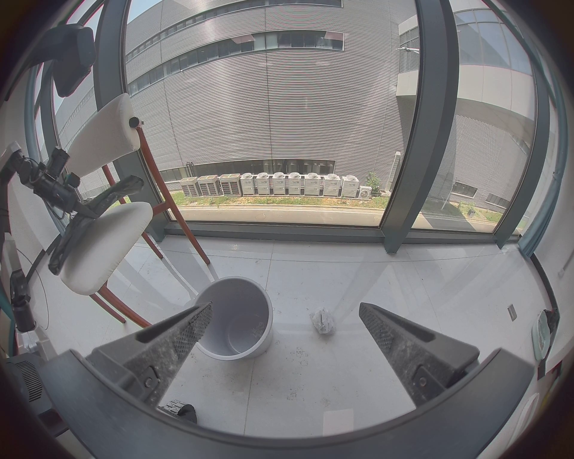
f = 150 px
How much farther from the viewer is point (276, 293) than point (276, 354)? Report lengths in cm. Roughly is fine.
18
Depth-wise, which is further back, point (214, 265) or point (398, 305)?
point (214, 265)
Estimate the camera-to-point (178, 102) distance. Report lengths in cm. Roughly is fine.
49
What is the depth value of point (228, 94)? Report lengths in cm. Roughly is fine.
48
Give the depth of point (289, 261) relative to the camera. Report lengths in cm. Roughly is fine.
74
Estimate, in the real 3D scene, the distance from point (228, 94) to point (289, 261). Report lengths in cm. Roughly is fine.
78
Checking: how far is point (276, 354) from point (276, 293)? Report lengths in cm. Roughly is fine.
24
